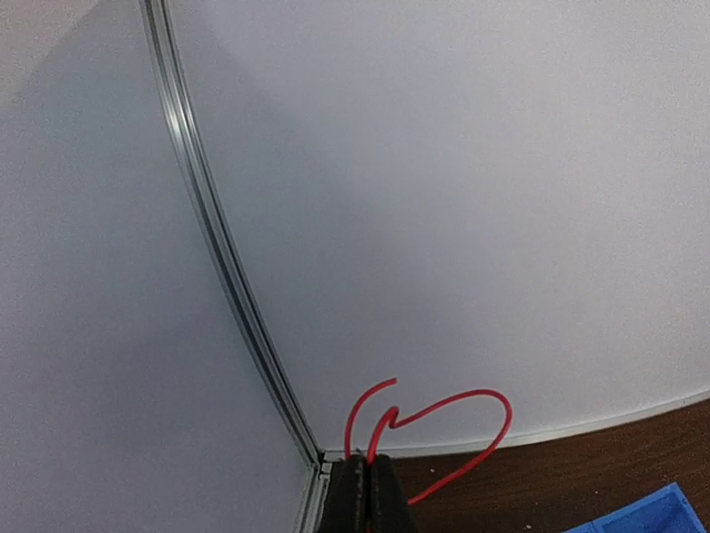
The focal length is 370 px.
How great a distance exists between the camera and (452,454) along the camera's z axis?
0.662m

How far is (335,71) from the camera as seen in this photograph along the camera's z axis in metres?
0.416

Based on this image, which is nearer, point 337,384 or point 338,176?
point 338,176

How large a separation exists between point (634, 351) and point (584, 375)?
106 mm

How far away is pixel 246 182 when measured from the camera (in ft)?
1.625

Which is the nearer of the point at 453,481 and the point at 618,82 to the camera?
the point at 618,82

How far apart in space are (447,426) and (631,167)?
553mm

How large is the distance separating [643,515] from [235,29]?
0.889m

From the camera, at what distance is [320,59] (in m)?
0.409

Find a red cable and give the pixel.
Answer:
(508, 418)

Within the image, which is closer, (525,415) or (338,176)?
(338,176)

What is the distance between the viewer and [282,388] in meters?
0.645

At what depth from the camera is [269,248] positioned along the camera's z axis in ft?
1.769

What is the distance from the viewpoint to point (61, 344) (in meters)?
0.247

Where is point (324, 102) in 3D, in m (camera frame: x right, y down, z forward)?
(-0.050, -0.222, 0.436)

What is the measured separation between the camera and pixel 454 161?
45.4 centimetres

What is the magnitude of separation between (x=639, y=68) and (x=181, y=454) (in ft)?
2.508

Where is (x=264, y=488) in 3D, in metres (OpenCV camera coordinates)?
(-0.165, 0.347, 0.538)
